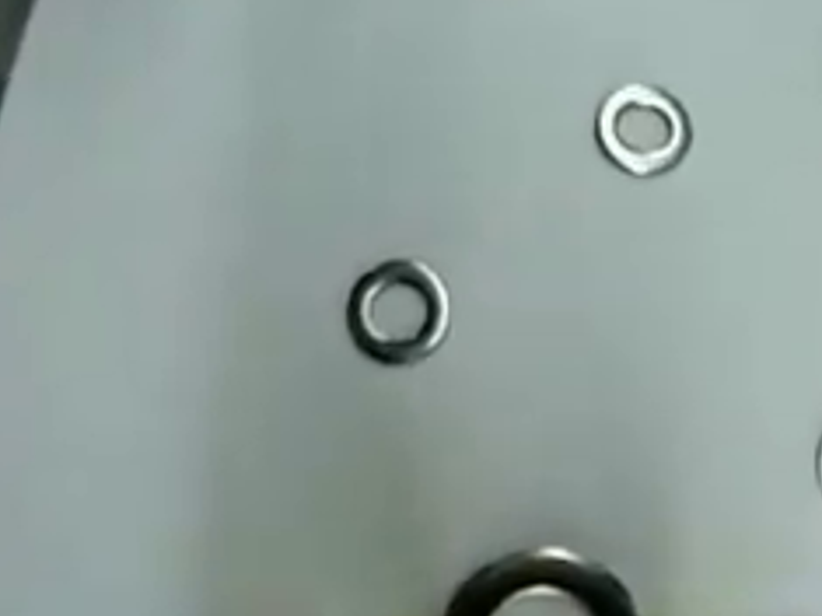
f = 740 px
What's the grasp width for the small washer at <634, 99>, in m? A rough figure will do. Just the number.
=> 0.02
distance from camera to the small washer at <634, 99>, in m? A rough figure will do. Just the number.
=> 0.14
